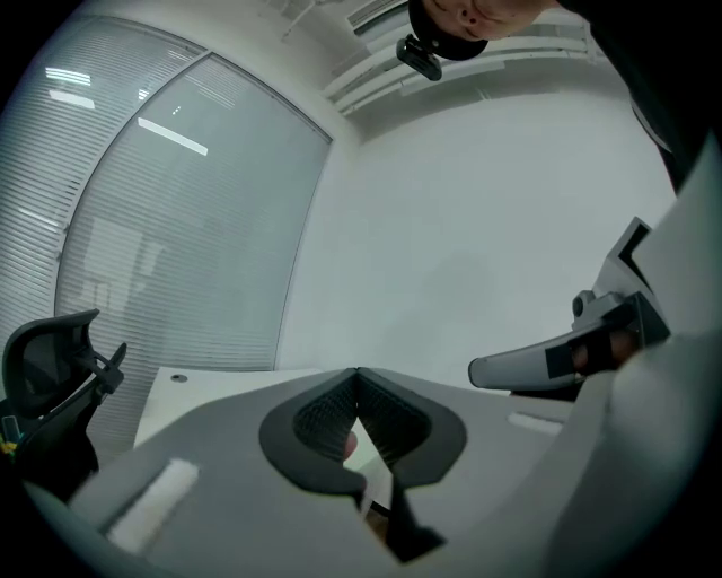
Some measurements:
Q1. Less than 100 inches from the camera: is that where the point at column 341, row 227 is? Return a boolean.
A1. True

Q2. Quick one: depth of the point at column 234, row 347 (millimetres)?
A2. I'd say 672 millimetres.

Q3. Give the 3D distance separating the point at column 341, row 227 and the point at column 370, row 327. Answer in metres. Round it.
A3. Just about 0.72 metres.

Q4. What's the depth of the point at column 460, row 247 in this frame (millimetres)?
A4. That's 661 millimetres.

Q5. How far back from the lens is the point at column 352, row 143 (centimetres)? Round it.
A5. The camera is 119 centimetres from the point at column 352, row 143.

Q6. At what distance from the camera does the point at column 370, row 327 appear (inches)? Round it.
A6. Approximately 34 inches.

